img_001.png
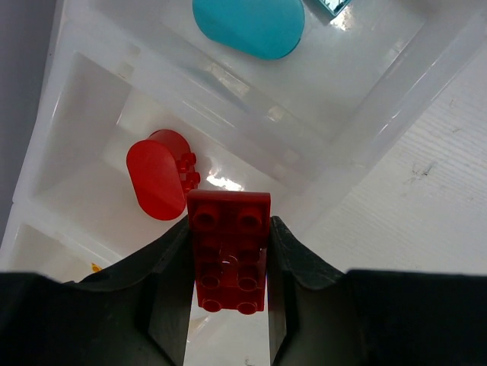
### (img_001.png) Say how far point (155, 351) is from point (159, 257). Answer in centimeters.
Straight line: 2.6 cm.

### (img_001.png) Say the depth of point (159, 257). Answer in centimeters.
Looks like 9.1 cm.

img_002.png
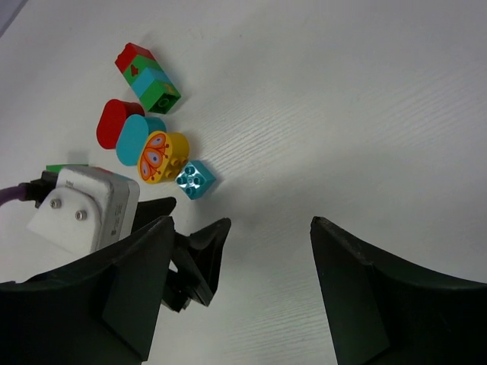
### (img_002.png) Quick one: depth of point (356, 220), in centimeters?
Its depth is about 27.7 cm.

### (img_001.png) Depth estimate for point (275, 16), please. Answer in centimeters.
I'd say 16.0 cm.

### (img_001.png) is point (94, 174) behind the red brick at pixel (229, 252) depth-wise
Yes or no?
yes

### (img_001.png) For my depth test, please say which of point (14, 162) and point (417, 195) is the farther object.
I'd go with point (14, 162).

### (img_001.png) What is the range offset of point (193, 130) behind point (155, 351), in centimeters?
About 15.1 cm further away.

